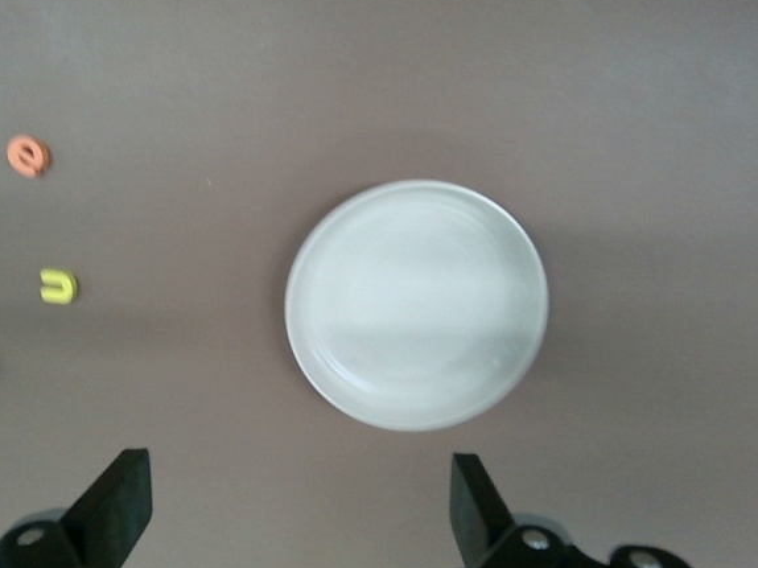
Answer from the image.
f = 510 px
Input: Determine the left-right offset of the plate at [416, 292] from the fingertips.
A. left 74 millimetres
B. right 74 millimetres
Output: B.
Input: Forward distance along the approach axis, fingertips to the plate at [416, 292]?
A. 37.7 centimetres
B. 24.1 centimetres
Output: B.
